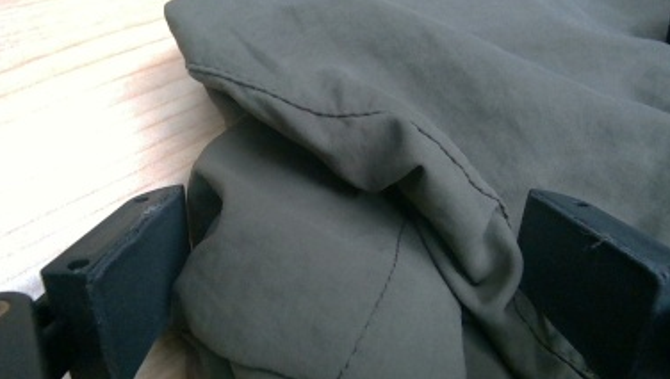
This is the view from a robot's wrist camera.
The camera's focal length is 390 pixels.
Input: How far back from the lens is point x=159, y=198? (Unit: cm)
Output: 8.0 cm
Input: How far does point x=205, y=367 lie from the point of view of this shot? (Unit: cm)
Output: 7.6 cm
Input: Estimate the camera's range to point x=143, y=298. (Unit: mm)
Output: 69 mm
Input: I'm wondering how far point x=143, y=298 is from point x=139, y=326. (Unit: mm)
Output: 5 mm
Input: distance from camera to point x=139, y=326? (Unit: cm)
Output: 6.8 cm
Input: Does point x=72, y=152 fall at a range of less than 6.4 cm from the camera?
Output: No
